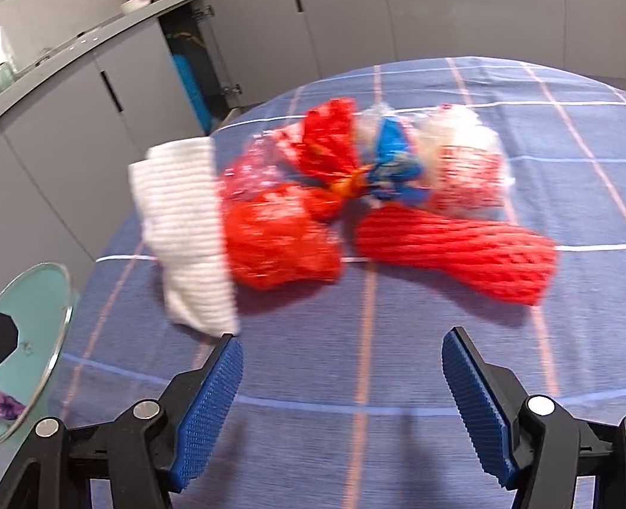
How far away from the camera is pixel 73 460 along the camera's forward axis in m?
0.062

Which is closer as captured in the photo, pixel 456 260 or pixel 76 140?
pixel 456 260

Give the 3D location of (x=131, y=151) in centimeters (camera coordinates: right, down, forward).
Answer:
(-59.1, -32.5, 105.0)

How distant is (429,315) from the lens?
0.601ft

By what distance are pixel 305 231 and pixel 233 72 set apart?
1769mm

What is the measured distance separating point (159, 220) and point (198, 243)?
26 mm

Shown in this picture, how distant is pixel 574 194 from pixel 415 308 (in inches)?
5.75

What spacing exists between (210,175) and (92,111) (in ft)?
3.185

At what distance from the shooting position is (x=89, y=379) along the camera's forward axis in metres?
0.192

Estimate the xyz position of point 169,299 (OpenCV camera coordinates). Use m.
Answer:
(-0.085, 0.027, 0.205)

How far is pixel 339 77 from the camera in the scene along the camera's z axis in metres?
0.407

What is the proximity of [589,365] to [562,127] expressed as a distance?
22.2 centimetres

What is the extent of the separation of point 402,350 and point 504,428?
107 millimetres

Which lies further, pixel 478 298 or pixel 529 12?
pixel 529 12

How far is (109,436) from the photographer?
6.5 centimetres

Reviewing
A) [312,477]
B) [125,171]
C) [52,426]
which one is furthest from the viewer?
[125,171]

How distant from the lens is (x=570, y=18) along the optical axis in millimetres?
1113

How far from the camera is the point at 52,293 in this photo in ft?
1.215

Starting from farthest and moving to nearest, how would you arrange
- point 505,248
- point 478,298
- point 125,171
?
point 125,171
point 478,298
point 505,248

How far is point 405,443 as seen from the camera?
0.141m

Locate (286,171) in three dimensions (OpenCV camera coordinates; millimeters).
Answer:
(-23, -68, 296)

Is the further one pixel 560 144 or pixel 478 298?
pixel 560 144

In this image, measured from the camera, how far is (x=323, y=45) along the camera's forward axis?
1515mm
